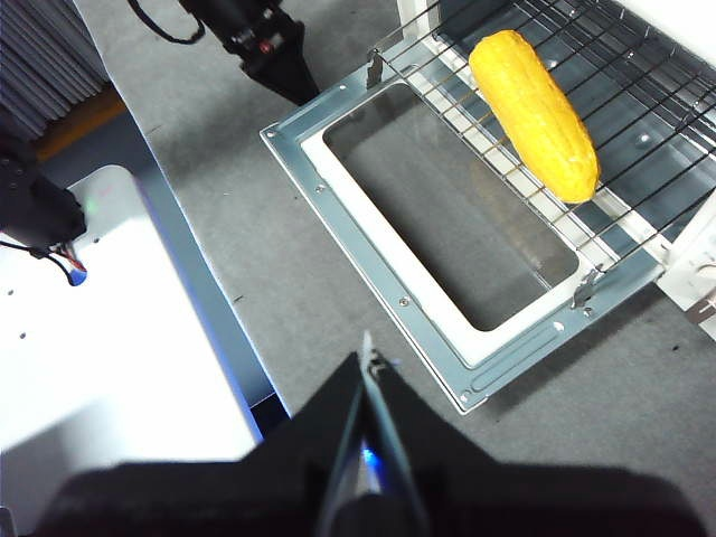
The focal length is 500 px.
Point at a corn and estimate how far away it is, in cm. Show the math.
Pixel: (550, 139)
Opposite edges: (485, 37), (588, 198)
Apparent span = sqrt((588 - 485)^2 + (198 - 37)^2) = 191 px
True span: about 12.4 cm
Distance = focal length * true span / apparent span = 500 * 12.4 / 191 = 32.5 cm
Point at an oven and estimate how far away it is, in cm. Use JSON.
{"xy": [490, 271], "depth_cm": 39.6}
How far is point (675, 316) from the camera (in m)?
0.358
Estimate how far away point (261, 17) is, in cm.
38.8
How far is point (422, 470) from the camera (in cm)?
7.1
